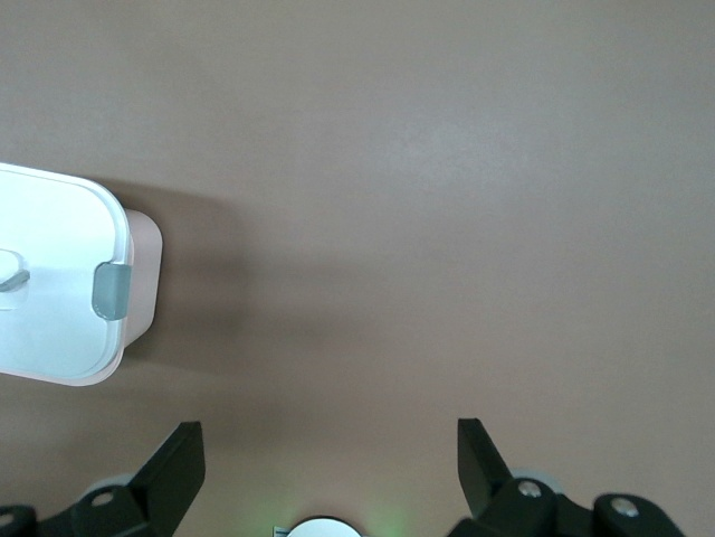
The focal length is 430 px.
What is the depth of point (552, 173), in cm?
61.1
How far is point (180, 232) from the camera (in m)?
0.65
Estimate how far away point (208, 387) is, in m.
0.69
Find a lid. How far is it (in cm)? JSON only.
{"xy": [65, 239], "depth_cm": 49.1}
